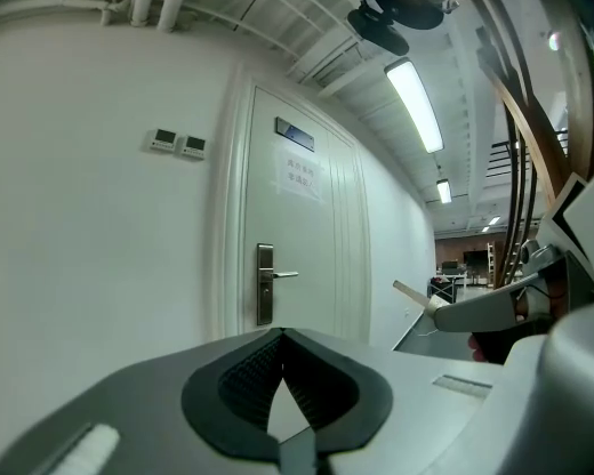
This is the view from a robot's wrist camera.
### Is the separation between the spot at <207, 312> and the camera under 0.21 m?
no

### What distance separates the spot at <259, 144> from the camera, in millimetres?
727

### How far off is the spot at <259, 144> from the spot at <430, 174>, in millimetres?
3085

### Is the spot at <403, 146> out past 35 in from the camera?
yes

